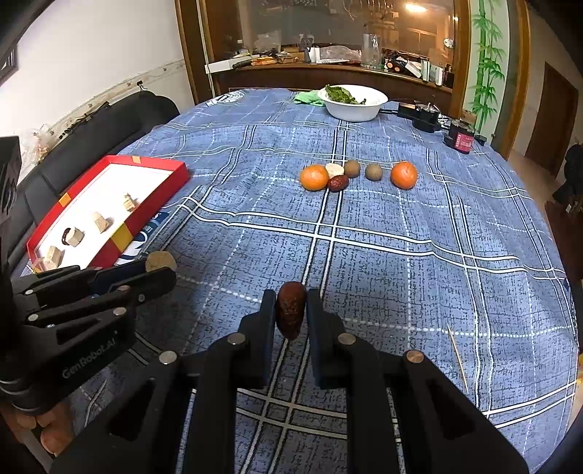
Judged by distance to the camera, the green cloth at pixel (310,97) versus the red-edged box at pixel (150,180) is farther.
The small brown fruit at pixel (373,171) is the target; the vertical direction the green cloth at pixel (310,97) needs to travel in the image is down.
With the red-edged box at pixel (150,180) as the reference, the orange at pixel (314,175) lies to the right in the picture.
If the red-edged box at pixel (150,180) were picked up and set down at the small brown fruit at pixel (373,171), it would have traveled across the image to the right.
The vertical direction in the picture that takes the red-edged box at pixel (150,180) to the green cloth at pixel (310,97) is up.
Pushing the green cloth at pixel (310,97) to the small brown fruit at pixel (373,171) moves it, in depth from the camera, closer
